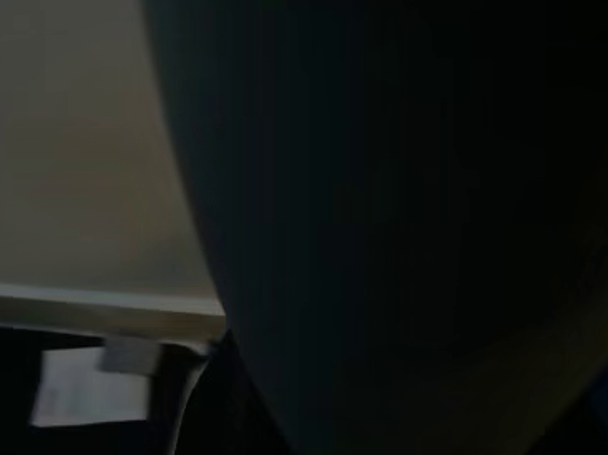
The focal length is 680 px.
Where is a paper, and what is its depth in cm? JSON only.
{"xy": [78, 394], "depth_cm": 82.1}
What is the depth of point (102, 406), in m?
0.81
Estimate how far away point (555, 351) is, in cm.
5.4
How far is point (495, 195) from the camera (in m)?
0.04
